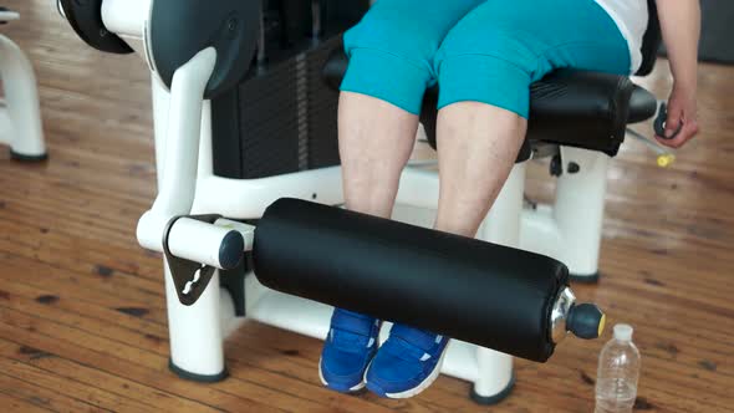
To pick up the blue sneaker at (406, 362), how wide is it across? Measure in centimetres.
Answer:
8.5 centimetres
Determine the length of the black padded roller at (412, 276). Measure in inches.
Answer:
15.0 inches
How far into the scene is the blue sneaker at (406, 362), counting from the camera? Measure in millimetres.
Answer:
2032 millimetres
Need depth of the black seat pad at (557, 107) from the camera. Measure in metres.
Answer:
2.075 metres
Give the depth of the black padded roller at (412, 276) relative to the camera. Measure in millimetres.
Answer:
1840 millimetres
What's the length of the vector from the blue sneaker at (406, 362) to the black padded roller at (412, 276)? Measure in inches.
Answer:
9.1 inches
